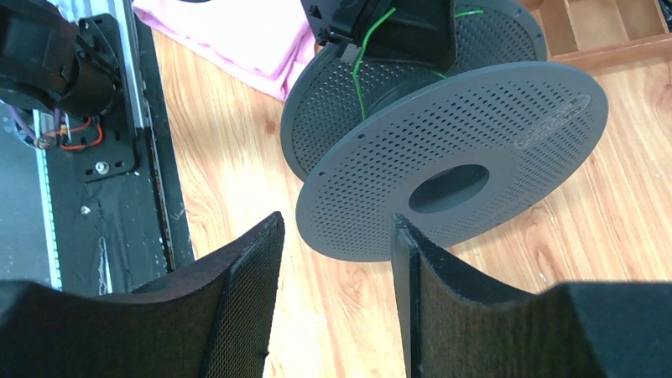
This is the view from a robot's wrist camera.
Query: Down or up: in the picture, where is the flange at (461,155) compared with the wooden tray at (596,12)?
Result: down
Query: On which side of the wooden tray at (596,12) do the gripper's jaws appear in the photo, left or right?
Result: left
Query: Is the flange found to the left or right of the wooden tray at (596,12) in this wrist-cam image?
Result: left
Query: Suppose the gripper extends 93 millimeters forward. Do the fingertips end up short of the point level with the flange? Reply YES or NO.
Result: NO
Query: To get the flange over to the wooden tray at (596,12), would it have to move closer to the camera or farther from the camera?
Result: farther
